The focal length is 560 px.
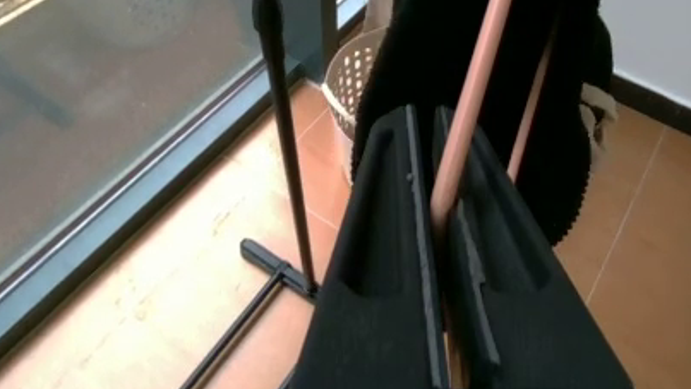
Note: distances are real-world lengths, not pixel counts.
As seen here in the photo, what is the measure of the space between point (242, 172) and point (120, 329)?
1.506 feet

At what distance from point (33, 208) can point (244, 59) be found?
25.17 inches

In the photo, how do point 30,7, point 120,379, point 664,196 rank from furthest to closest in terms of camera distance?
1. point 664,196
2. point 120,379
3. point 30,7

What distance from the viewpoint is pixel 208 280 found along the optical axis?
4.231 feet

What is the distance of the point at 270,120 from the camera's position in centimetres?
154.3

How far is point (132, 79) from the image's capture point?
1251 mm

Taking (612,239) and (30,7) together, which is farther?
(612,239)

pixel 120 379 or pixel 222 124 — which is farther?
pixel 222 124

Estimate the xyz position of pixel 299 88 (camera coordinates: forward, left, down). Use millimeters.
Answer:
(1610, 130, -310)

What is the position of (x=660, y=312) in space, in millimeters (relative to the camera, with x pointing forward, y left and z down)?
(1251, -727, 273)

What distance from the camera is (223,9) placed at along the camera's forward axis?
1.363 m

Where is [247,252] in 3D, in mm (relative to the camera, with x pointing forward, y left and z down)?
(1295, 217, 129)

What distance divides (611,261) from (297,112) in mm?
903

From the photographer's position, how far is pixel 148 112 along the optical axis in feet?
4.421

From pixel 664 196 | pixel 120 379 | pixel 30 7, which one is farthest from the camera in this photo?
pixel 664 196

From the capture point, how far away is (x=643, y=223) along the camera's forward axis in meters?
1.374

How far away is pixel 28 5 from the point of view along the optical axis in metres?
0.961

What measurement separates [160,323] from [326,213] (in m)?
0.440

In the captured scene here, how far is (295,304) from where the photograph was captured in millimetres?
1259

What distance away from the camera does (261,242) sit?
52.73 inches

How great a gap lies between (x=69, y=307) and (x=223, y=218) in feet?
1.224

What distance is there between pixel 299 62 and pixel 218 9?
0.999 ft
